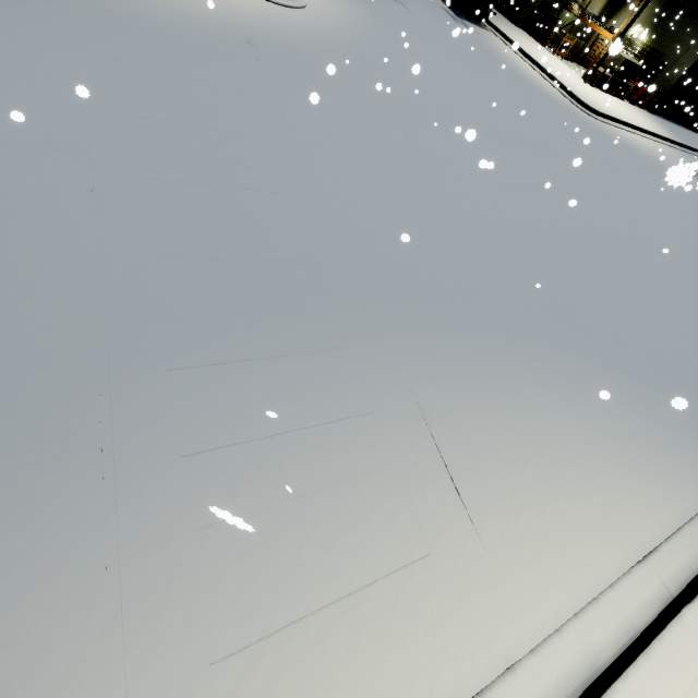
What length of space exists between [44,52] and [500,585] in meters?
8.91

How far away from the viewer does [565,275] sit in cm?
715

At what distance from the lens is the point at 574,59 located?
2667cm

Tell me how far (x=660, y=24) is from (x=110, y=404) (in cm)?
3928

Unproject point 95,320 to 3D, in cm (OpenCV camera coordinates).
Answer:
(-235, -27, 323)

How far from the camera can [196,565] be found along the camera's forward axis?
2.53 metres

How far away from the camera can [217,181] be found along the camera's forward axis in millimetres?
4891

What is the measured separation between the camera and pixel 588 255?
8.09 meters

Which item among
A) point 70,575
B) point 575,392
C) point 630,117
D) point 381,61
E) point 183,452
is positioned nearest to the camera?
point 70,575

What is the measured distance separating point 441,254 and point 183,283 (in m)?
4.07

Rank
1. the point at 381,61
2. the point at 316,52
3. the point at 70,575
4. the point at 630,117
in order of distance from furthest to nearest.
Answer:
the point at 630,117
the point at 381,61
the point at 316,52
the point at 70,575

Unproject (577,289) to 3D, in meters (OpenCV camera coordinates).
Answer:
(4.58, -1.19, 7.00)

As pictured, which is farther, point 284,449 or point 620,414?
point 620,414

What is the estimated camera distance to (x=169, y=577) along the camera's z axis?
245cm

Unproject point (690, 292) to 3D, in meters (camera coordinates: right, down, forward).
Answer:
(8.98, -1.47, 9.16)

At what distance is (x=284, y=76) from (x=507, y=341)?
7.24 m

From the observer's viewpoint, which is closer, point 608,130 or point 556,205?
point 556,205

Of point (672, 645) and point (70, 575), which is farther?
point (672, 645)

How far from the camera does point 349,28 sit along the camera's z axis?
1113 cm

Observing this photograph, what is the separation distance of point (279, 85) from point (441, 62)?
29.9ft

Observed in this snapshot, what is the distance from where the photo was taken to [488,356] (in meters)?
4.90

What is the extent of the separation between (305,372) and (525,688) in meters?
3.22

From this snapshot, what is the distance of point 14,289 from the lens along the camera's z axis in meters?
3.12
